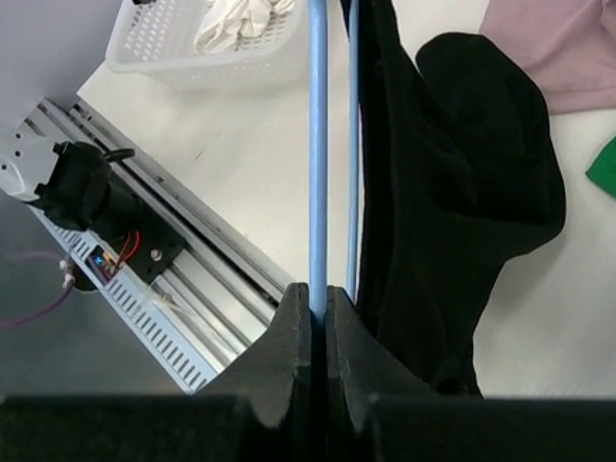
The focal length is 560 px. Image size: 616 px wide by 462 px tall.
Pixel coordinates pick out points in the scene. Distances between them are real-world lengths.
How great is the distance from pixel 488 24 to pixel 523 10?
4.0 centimetres

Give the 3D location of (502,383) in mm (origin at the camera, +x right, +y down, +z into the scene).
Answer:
(171, 134, 483)

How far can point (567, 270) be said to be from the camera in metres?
0.494

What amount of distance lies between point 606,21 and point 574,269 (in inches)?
9.39

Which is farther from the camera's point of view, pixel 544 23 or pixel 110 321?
pixel 110 321

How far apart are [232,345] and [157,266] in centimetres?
14.6

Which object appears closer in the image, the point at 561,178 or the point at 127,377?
the point at 561,178

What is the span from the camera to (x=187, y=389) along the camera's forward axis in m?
0.596

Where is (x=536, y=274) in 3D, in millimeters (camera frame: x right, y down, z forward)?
(211, 40, 503)

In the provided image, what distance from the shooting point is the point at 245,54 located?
60.0 centimetres

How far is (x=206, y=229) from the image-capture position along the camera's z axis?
2.179ft

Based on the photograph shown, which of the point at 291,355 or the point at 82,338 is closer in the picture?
the point at 291,355

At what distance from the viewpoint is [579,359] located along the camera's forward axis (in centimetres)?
46.5

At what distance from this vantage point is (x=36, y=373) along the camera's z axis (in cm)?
68.6

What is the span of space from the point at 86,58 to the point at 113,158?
28.0cm

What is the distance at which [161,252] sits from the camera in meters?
0.669

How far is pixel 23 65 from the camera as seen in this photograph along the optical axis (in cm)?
83.1
